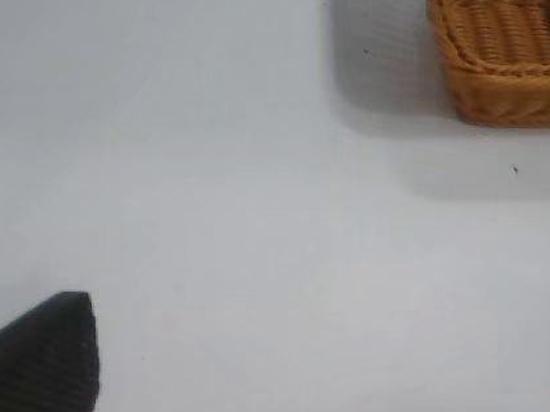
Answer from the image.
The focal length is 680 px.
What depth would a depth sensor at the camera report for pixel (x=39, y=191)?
Around 398 millimeters
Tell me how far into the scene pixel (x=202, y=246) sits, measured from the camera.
Around 376 millimeters
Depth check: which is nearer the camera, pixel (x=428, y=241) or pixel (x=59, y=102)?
Pixel (x=428, y=241)
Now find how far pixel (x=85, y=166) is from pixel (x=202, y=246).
Around 90 millimeters
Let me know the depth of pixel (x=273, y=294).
Around 359 millimeters
